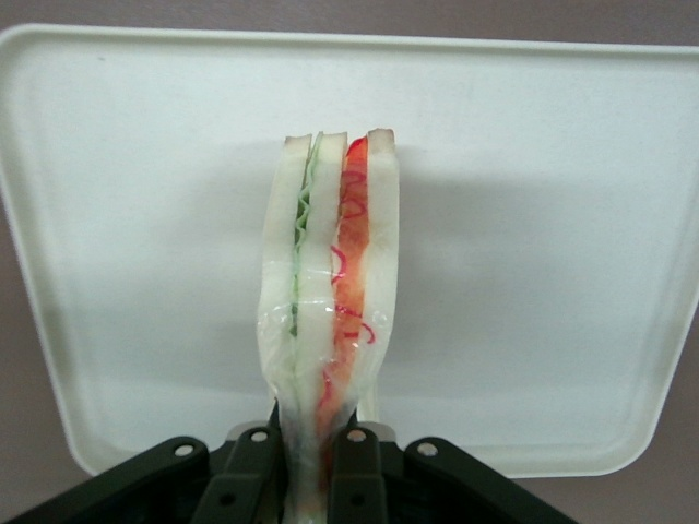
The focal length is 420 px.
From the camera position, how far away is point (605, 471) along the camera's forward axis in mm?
303

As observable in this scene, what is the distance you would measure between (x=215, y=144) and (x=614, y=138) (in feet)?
0.683

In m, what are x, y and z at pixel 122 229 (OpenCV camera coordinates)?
(-0.124, -0.020, 0.228)

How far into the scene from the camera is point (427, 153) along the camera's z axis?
221mm

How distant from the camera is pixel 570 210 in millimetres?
235

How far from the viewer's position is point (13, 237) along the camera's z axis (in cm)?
22.7

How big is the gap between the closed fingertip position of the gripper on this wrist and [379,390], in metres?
0.114

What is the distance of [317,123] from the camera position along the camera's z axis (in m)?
0.213

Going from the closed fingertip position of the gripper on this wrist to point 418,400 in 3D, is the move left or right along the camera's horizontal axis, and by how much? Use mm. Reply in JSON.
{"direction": "right", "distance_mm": 55}

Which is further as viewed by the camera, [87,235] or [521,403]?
[521,403]

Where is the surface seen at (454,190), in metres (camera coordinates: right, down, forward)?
(0.055, -0.042, 0.228)

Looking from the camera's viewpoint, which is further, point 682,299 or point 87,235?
point 682,299

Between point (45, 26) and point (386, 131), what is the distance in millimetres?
169

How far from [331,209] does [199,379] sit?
0.179m

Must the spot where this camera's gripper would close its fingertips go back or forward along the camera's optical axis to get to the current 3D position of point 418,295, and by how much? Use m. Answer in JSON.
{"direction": "forward", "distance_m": 0.085}

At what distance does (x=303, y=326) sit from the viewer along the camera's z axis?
0.122 metres

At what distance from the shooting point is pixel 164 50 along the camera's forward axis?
19.9cm

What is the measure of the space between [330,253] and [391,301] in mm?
23

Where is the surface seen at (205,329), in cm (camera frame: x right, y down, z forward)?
(-8.7, 3.6, 25.1)

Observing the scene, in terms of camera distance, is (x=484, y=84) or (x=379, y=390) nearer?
(x=484, y=84)

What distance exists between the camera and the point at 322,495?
116 millimetres

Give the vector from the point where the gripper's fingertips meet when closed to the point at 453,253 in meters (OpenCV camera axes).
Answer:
(0.070, -0.060, 0.078)

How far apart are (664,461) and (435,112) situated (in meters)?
0.300

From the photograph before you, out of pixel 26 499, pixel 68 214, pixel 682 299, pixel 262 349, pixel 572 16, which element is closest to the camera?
pixel 262 349

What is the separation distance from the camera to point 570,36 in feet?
0.673

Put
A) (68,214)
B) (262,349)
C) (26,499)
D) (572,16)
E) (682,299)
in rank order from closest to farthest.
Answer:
(262,349) < (572,16) < (68,214) < (682,299) < (26,499)

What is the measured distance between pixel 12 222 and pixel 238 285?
0.399 ft
